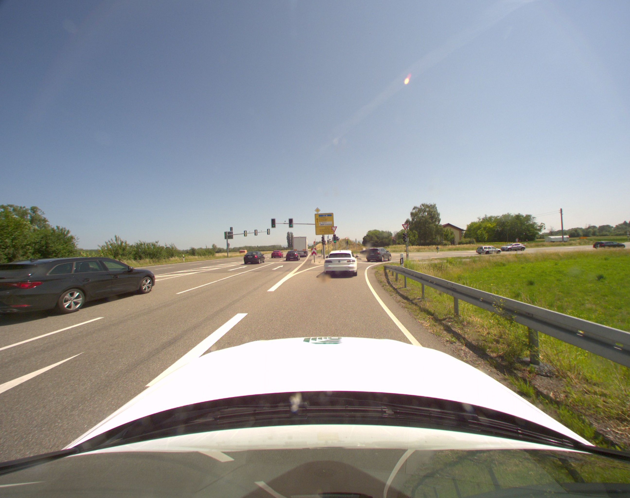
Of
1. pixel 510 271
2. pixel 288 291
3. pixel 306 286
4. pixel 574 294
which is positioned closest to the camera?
pixel 288 291

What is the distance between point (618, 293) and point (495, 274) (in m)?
9.18

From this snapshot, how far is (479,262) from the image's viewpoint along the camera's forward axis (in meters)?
28.7

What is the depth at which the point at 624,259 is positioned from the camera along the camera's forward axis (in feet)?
95.5

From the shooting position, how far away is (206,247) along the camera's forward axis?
5073 cm

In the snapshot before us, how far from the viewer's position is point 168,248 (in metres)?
38.0

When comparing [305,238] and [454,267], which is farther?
[305,238]

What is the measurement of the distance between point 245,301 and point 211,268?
1644 centimetres

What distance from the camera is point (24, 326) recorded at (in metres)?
5.13

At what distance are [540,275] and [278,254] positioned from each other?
116 ft

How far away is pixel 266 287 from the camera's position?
9555 millimetres

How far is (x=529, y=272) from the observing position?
22308 mm

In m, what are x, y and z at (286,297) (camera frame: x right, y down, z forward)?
(-1.05, 1.58, 7.53)

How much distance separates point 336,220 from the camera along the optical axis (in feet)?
111

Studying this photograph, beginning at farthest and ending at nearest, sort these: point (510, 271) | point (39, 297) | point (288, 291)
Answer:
point (510, 271), point (288, 291), point (39, 297)

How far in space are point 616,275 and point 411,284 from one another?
2230 centimetres

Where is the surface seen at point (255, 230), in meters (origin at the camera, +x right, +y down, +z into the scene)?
(-15.21, -3.92, 56.00)

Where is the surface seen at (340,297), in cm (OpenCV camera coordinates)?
(65, 153, 736)

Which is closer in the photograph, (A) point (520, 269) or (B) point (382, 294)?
(B) point (382, 294)

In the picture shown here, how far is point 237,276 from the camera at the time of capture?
45.4 feet

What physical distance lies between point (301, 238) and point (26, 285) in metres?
39.8

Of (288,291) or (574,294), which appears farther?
(574,294)

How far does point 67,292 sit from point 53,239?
19472mm
